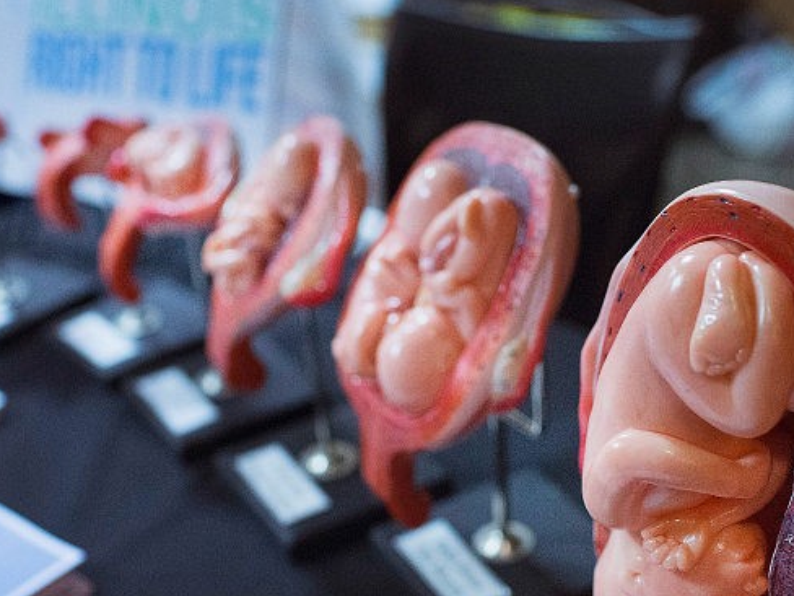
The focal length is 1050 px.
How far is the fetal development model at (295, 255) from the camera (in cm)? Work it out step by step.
Endpoints: (360, 156), (206, 350)
Actual size ≈ 21.1 cm
Apparent size = √((360 − 206)² + (350 − 156)²) = 248 px
Distance from the camera = focal length × actual size / apparent size = 1050 × 21.1 / 248 = 89.3 cm
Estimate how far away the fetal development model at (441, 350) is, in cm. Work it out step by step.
Endpoints: (542, 144), (369, 489)
Actual size ≈ 27.0 cm
Apparent size = √((542 − 369)² + (489 − 144)²) = 386 px
Distance from the camera = focal length × actual size / apparent size = 1050 × 27.0 / 386 = 73.4 cm
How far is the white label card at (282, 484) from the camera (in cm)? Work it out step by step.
Endpoints: (249, 451), (310, 518)
Actual size ≈ 8.9 cm
Apparent size = √((310 − 249)² + (518 − 451)²) = 91 px
Distance from the camera = focal length × actual size / apparent size = 1050 × 8.9 / 91 = 102.7 cm
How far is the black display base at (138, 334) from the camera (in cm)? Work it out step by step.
Endpoints: (71, 356), (198, 295)
Actual size ≈ 18.0 cm
Apparent size = √((198 − 71)² + (356 − 295)²) = 141 px
Distance from the camera = focal length × actual size / apparent size = 1050 × 18.0 / 141 = 134.0 cm
